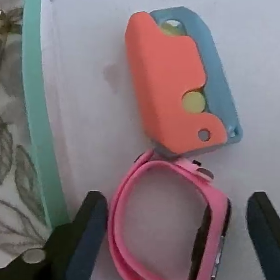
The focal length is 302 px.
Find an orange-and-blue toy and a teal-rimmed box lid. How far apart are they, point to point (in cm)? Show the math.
Orange-and-blue toy: at (178, 84), depth ≈ 12.7 cm
Teal-rimmed box lid: at (37, 59), depth ≈ 12.8 cm
Gap across the image ≈ 6.7 cm
Depth gap = 12.8 − 12.7 = 0.1 cm
Straight-line distance = √(gap across the image² + depth gap²) = √(6.7² + 0.1²) = 6.7 cm
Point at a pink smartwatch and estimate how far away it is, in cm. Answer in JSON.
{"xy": [171, 228], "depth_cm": 13.1}
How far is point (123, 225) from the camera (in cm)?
13.0
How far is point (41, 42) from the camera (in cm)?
14.2
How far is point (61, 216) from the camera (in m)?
0.113
